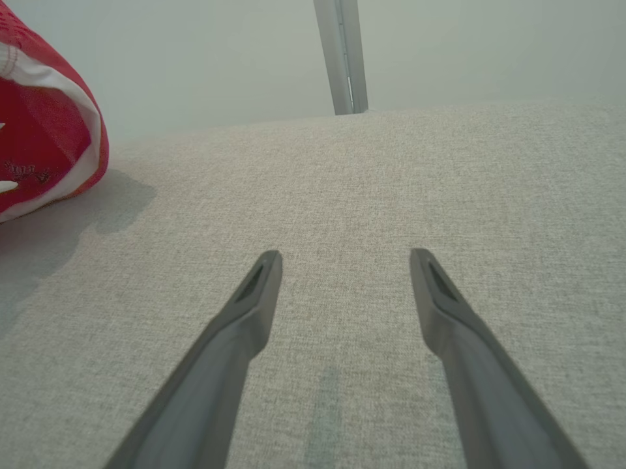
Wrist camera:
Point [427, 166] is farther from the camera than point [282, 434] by 4.2in.
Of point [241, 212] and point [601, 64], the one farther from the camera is point [601, 64].
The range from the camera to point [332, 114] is 26.7in.
